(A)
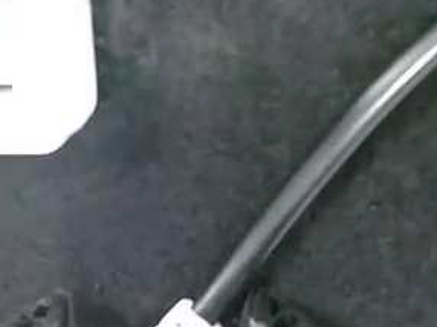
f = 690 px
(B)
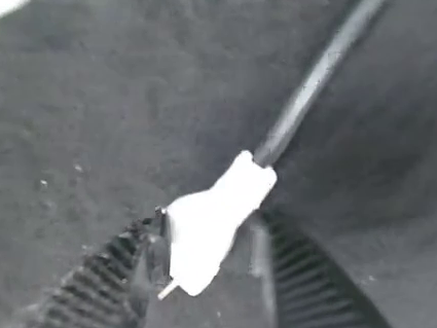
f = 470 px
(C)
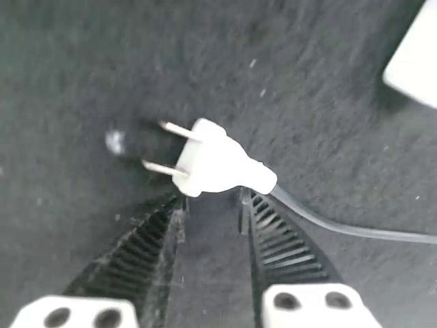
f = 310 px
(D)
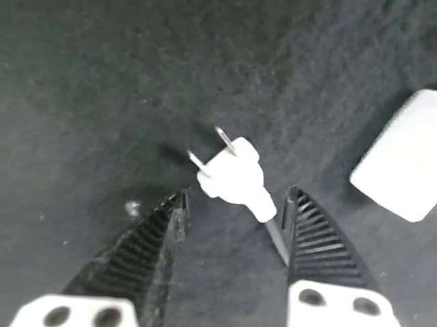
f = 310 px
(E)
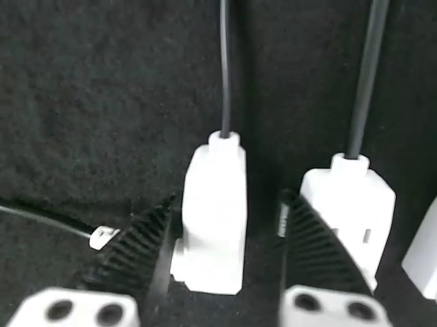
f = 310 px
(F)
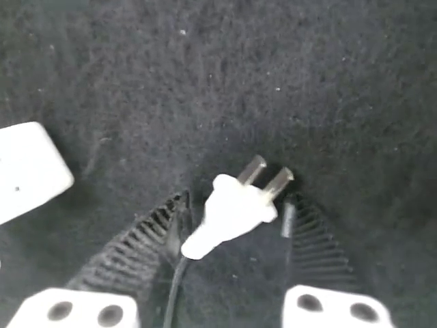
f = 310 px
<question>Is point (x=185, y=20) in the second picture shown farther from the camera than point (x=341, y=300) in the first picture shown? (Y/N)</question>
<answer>N.</answer>
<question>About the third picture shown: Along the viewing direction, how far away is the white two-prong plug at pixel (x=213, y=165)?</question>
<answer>10.4 cm.</answer>
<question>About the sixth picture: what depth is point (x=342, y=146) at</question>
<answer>10.7 cm.</answer>
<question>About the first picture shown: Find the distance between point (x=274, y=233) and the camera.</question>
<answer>11.1 cm.</answer>
